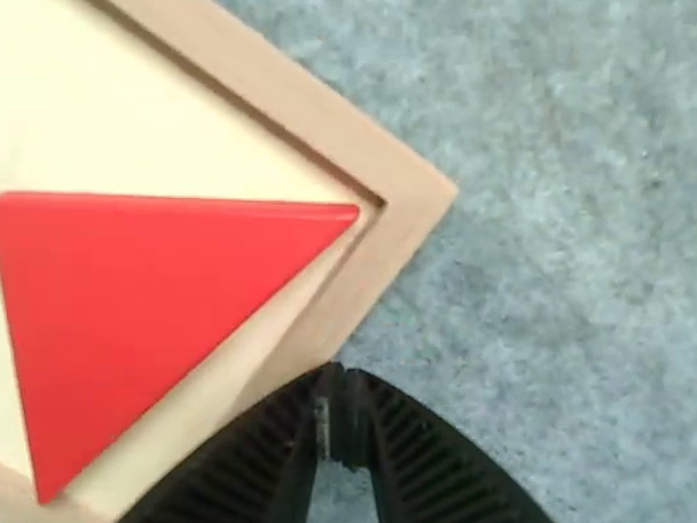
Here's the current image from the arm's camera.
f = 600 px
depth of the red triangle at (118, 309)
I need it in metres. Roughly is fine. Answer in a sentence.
The range from the camera to the red triangle at (118, 309) is 0.12m.
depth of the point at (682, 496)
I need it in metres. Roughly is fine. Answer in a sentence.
The range from the camera to the point at (682, 496) is 0.14m.
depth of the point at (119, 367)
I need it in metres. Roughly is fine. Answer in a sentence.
The range from the camera to the point at (119, 367) is 0.12m.
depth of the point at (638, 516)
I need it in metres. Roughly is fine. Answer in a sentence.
The range from the camera to the point at (638, 516) is 0.14m.
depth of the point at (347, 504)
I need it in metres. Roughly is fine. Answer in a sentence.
The range from the camera to the point at (347, 504) is 0.14m.
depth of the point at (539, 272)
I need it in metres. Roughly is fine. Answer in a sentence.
The range from the camera to the point at (539, 272) is 0.12m.
